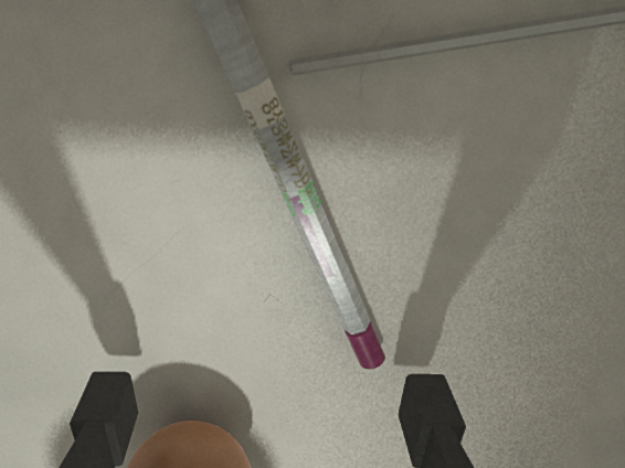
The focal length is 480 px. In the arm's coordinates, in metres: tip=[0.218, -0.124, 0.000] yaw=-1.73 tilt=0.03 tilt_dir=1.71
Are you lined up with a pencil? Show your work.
Pencil: pixel (289, 170)
Spot straight below the gripper: (269, 359)
Gap right in the picture ≈ 0.004 m
Gap up in the picture ≈ 0.063 m
Picture right, in the arm's axes = (cos(yaw), sin(yaw)) = (cos(-1.73), sin(-1.73)) = (-0.159, -0.987)
Picture up, in the arm's axes = (-sin(yaw), cos(yaw)) = (0.987, -0.159)
Move = gap right × picture right + gap up × picture up = 0.004 × (-0.159, -0.987) + 0.063 × (0.987, -0.159) = (0.062, -0.014) m
Goal = tip + move = (0.218, -0.124) + (0.062, -0.014) = (0.280, -0.138) m
Distance to move = √(0.062² + (-0.014)²) = 0.064 m
Lined up (within 0.02 m)? 0.064 ≥ 0.02, so no
